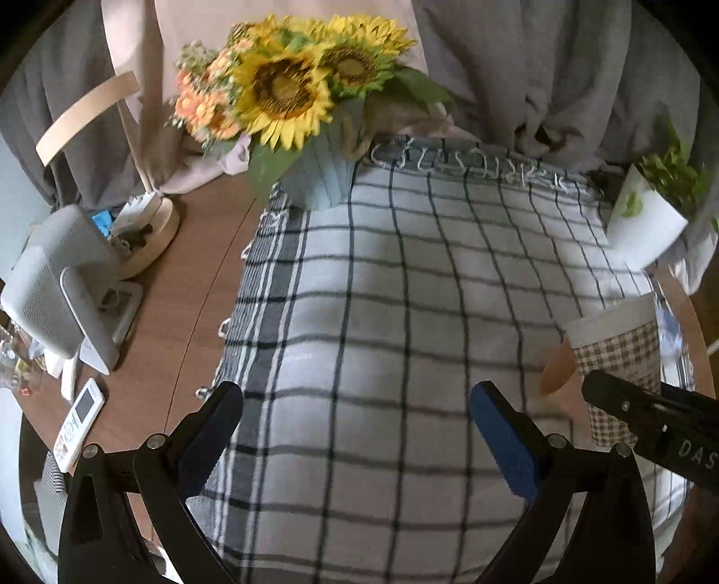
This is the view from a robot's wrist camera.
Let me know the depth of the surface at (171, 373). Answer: About 25.3cm from the camera.
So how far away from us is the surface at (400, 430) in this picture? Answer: Close to 21.4cm.
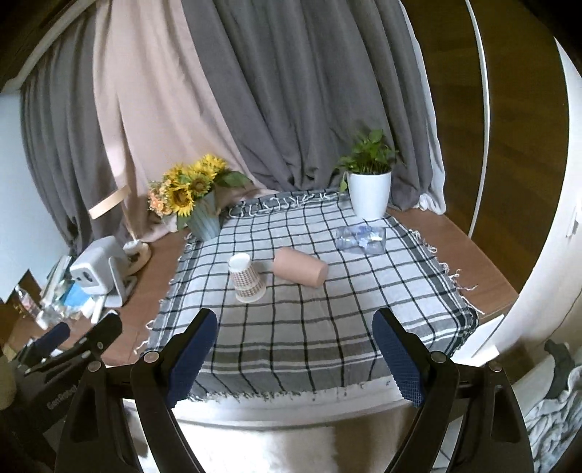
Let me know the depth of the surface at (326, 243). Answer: About 60.5cm from the camera.
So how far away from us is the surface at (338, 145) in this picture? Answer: Close to 72.5cm.
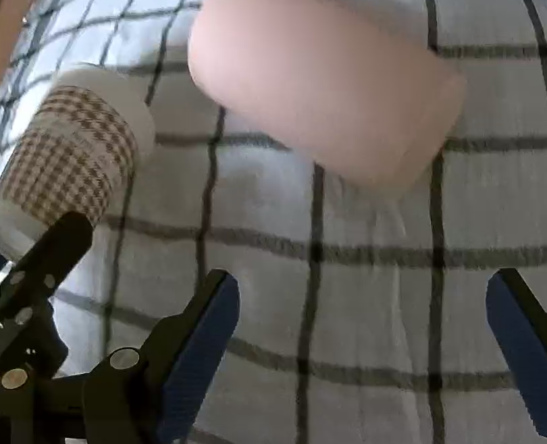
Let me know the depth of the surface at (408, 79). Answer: About 12.7cm from the camera.
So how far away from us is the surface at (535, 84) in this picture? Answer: Close to 16.1cm.
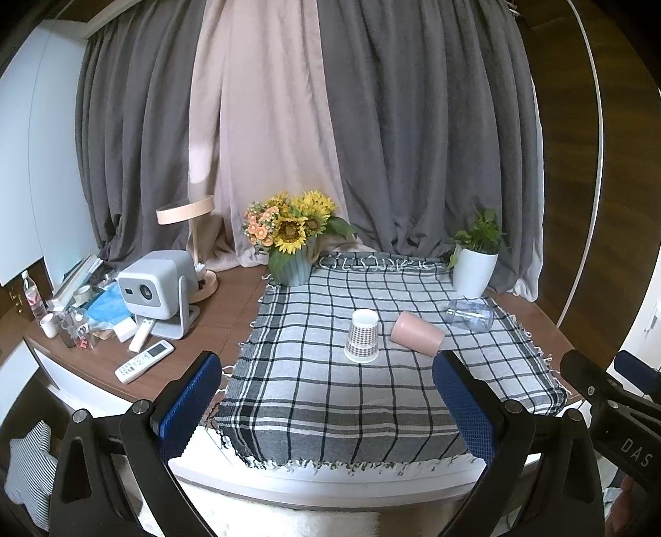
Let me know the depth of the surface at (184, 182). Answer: About 75.7cm from the camera.
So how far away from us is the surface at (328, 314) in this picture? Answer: Close to 63.5cm.
